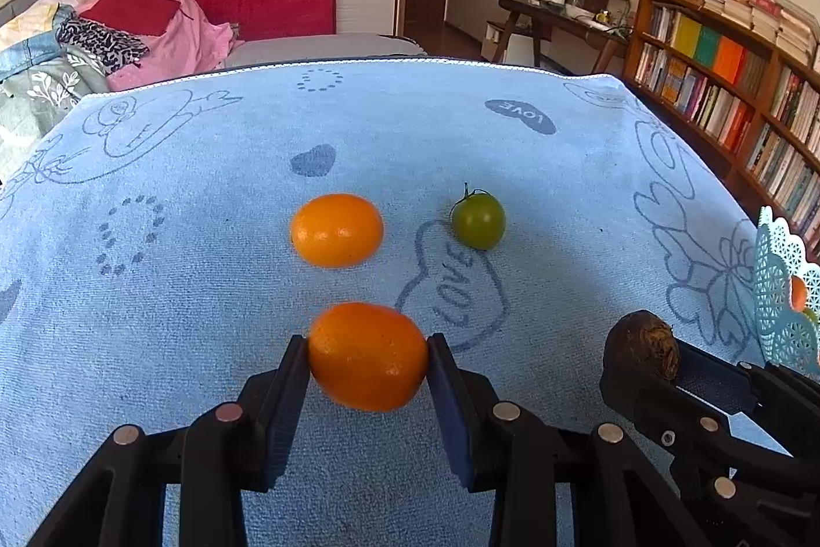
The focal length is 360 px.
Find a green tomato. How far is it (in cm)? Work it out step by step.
Position in the image: (479, 220)
Endpoints: (465, 246), (491, 194)
Size in pixels = √((491 − 465)² + (246 − 194)²) = 58 px
True size ≈ 3.1 cm
Depth = focal length × true size ÷ size in pixels = 360 × 3.1 ÷ 58 = 19.2 cm
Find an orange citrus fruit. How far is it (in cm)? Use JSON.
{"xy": [367, 356], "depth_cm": 10.6}
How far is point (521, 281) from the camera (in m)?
0.178
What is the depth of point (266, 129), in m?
0.261
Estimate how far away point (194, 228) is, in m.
0.188
